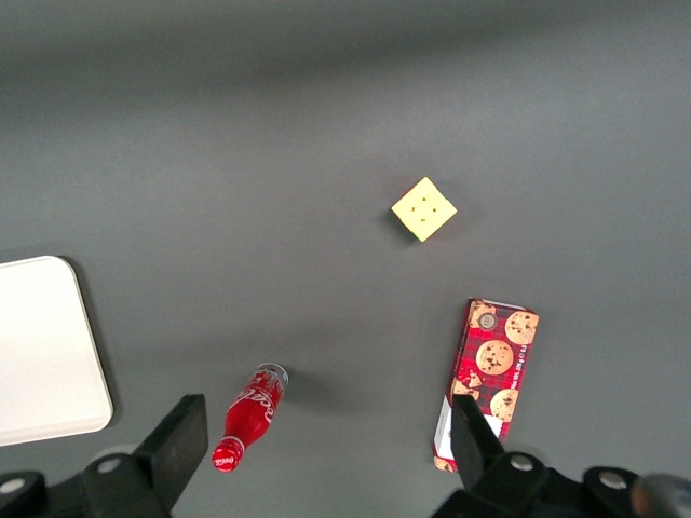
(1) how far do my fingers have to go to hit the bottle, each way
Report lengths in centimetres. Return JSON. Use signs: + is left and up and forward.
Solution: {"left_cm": 10.8, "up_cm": -16.6, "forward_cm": 30.9}
